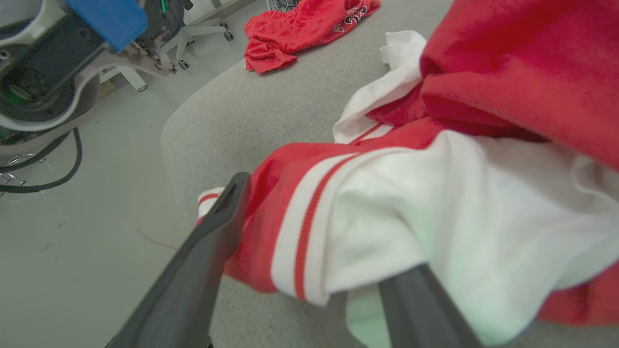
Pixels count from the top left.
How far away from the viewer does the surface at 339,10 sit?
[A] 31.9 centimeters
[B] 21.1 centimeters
[A] 31.9 centimeters

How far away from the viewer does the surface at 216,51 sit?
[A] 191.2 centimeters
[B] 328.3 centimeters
[A] 191.2 centimeters

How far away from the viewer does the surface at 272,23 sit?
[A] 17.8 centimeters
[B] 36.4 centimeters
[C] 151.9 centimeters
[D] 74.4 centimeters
[B] 36.4 centimeters

